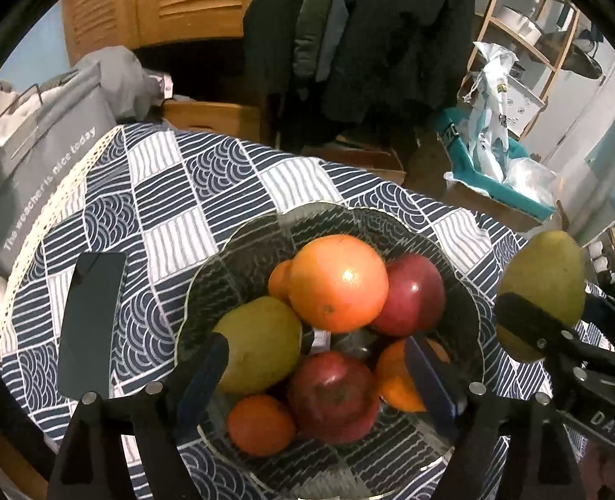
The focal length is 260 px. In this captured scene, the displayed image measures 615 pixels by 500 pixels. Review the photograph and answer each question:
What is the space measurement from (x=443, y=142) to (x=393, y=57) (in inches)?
8.82

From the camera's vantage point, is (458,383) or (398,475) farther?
(398,475)

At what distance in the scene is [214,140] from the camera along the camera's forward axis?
0.287 meters

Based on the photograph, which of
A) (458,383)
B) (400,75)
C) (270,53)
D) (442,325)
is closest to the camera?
(458,383)

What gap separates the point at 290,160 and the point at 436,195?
388 mm

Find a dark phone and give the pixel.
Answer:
(94,324)

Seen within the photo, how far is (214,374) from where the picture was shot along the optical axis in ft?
0.290

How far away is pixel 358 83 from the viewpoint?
392mm

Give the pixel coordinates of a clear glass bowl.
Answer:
[457,314]

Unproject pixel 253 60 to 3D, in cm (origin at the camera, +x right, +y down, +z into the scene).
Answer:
(-11.1, -38.7, 40.5)

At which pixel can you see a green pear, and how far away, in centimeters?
[261,345], 15.3 centimeters

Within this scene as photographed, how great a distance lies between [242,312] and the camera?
16.9cm

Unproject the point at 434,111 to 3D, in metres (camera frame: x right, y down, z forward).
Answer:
(0.290, -0.327, 0.477)

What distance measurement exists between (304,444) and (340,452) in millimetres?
32

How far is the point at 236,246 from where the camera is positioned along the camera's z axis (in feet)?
0.759

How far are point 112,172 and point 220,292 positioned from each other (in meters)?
0.239

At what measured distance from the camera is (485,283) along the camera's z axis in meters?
0.239

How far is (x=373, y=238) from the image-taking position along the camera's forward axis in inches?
9.53

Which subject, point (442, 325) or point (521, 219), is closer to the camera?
point (442, 325)

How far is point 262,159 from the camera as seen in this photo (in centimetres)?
27.6
